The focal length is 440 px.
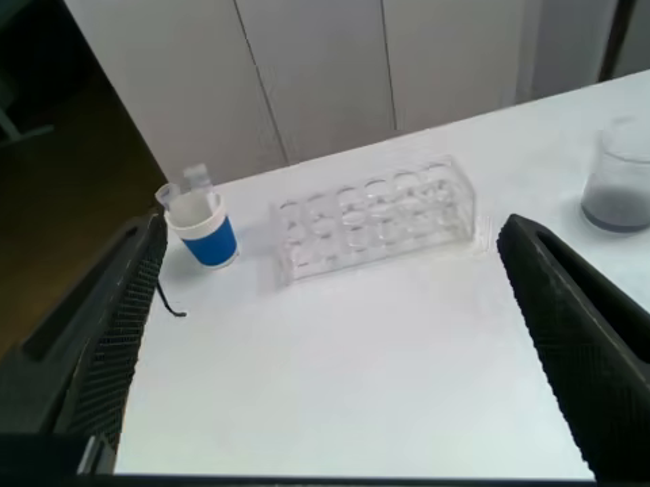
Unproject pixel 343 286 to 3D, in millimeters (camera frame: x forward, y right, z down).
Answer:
(534, 21, 51)

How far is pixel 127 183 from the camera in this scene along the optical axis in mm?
2194

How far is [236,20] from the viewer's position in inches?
46.93

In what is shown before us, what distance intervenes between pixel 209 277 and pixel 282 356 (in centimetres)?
17.0

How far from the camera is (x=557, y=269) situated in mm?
98

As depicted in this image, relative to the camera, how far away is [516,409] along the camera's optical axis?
405mm

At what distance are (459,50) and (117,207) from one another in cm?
167.0

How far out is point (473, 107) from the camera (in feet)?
4.293

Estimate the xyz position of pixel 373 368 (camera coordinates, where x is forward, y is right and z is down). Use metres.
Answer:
(0.457, 0.049, 0.129)

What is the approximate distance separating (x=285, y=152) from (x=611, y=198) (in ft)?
3.868

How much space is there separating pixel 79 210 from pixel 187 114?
1.197m

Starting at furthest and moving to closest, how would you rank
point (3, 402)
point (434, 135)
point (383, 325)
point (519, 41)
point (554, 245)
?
point (519, 41) > point (434, 135) > point (383, 325) > point (554, 245) > point (3, 402)

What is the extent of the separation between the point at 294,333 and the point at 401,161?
318 millimetres

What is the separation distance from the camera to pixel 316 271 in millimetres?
558

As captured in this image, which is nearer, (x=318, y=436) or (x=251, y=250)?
(x=318, y=436)

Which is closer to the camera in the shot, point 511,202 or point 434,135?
point 511,202

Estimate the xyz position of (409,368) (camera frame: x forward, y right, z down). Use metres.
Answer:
(0.450, 0.084, 0.126)

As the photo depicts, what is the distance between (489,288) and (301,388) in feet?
0.759

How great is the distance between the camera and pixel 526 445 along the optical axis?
15.12 inches

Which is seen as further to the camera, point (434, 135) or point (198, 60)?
point (198, 60)

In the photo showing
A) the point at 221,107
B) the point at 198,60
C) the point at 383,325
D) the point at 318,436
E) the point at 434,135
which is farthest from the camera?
the point at 221,107

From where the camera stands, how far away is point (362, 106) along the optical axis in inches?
57.76

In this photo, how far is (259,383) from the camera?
469 millimetres
